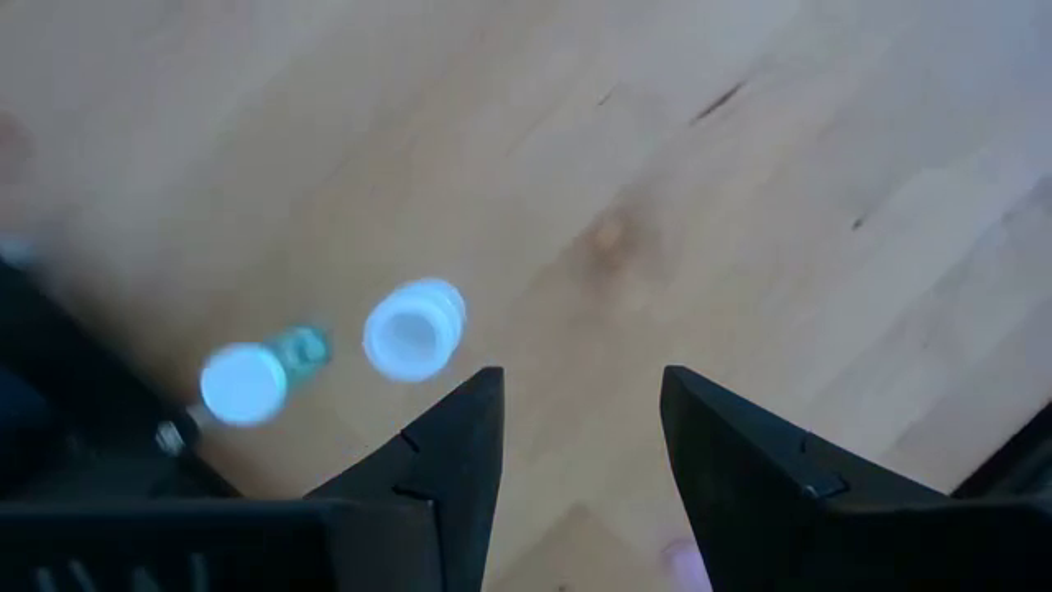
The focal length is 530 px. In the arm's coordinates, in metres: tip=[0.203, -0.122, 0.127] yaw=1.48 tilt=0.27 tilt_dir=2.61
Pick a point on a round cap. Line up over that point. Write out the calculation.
Round cap: pixel (242, 375)
Going straight down, the gripper lands at: (517, 312)
Offset right in the picture ~ -0.101 m
Offset up in the picture ~ -0.013 m
Picture right, in the arm's axes = (cos(yaw), sin(yaw)) = (cos(1.48), sin(1.48)) = (0.091, 0.996)
Picture up, in the arm's axes = (-sin(yaw), cos(yaw)) = (-0.996, 0.091)
Move = offset right * picture right + offset up * picture up = -0.101 * (0.091, 0.996) + (-0.013) * (-0.996, 0.091) = (0.004, -0.102) m
Target = tip + move = (0.203, -0.122) + (0.004, -0.102) = (0.207, -0.224) m
Length of the move = sqrt(0.004**2 + (-0.102)**2) = 0.102 m
Lined up before the move (within 0.02 m)? 0.102 >= 0.02, so no
